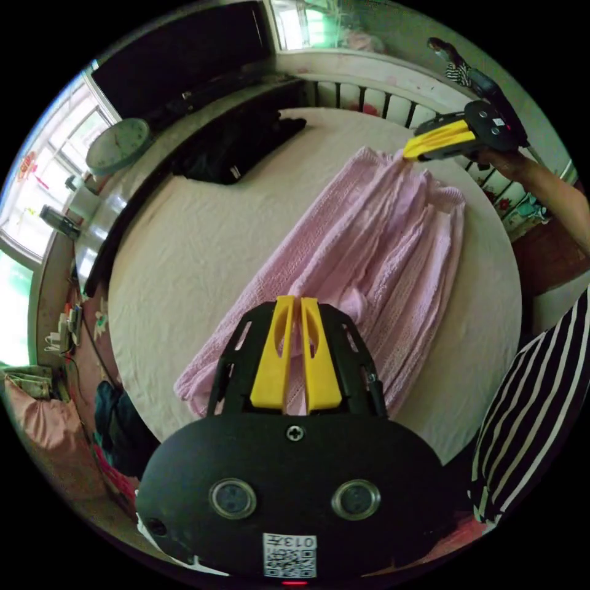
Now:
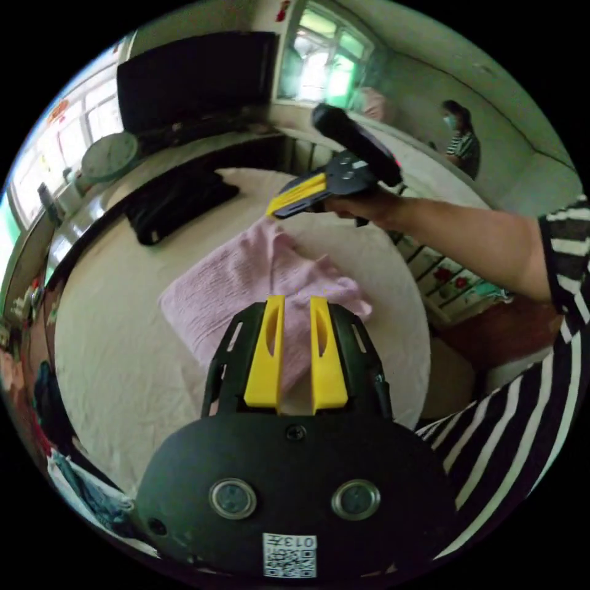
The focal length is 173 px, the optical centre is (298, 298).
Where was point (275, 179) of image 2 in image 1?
[331, 113]
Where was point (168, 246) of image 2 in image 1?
[258, 177]
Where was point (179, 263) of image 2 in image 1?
[286, 187]
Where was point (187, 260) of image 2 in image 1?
[296, 182]
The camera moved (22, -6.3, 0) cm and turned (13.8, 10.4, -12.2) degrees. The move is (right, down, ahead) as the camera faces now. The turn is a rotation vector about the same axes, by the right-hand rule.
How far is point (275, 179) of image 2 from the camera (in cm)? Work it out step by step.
Same point in image 1: (331, 113)
Lens distortion: too large to triangulate
Depth ≈ 51.2 cm
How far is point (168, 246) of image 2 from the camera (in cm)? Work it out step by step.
Same point in image 1: (258, 177)
Lens distortion: too large to triangulate
Depth ≈ 33.6 cm
